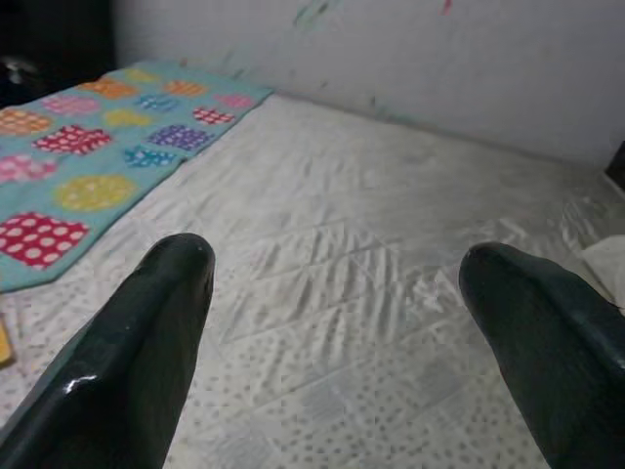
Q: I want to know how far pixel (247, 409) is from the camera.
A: Pixel (247, 409) sits about 0.438 m away.
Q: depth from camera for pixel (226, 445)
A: Close to 0.404 m.
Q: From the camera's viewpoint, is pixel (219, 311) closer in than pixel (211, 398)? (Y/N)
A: N
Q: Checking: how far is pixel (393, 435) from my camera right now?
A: Depth: 0.447 m.
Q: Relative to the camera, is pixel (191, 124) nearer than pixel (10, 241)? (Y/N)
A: N
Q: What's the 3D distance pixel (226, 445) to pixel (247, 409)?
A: That's roughly 0.043 m.
